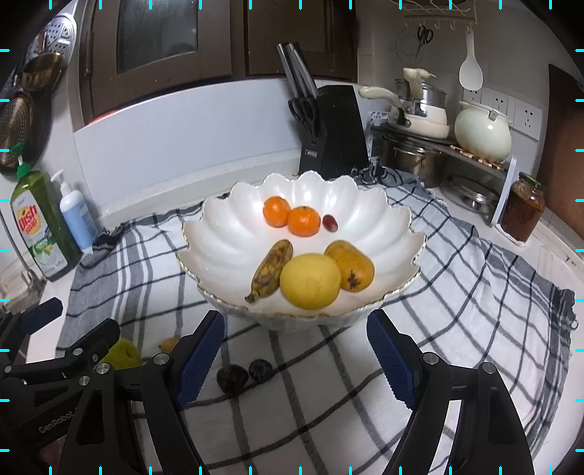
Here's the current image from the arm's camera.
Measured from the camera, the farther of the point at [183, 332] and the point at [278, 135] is the point at [278, 135].
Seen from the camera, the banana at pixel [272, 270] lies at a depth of 0.238 m.
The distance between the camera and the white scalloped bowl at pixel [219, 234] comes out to 0.299 m.
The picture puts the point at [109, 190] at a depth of 0.350 m.
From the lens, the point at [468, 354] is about 0.171 m away.
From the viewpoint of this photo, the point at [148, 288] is 0.260 m away.
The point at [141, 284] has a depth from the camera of 0.265 m.
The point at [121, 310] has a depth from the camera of 0.228 m.
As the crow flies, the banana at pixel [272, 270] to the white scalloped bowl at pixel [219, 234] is 0.111 m.
